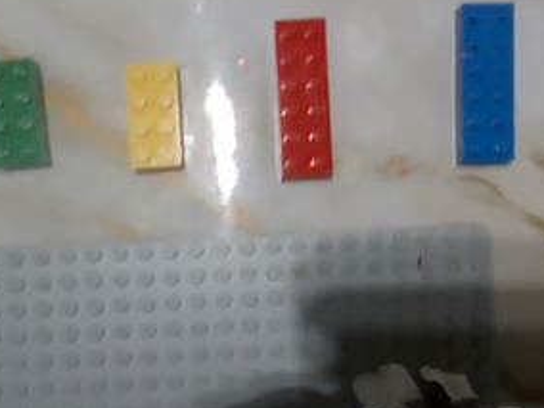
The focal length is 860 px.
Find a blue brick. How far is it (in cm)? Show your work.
Location: (487, 83)
Opposite edges: (485, 2), (485, 163)
Apparent span = 163 - 2 = 161 px
Physical span ≈ 4.9 cm
Depth = focal length · physical span / apparent span = 860 · 4.9 / 161 = 26.2 cm
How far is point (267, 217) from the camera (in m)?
0.272
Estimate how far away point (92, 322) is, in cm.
26.9
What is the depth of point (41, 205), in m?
0.272
